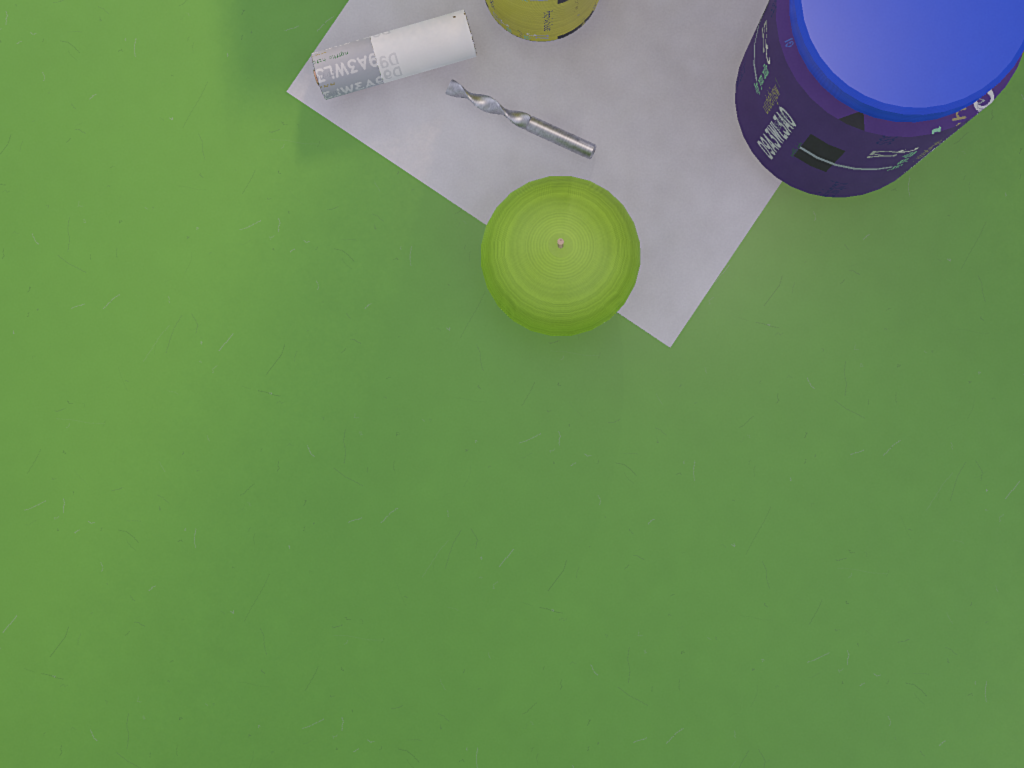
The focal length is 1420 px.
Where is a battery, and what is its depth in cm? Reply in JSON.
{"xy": [393, 55], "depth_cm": 61.6}
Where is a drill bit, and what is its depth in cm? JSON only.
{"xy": [526, 121], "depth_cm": 62.8}
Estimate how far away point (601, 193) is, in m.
0.582
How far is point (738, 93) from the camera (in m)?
0.612
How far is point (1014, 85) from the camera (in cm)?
62.7
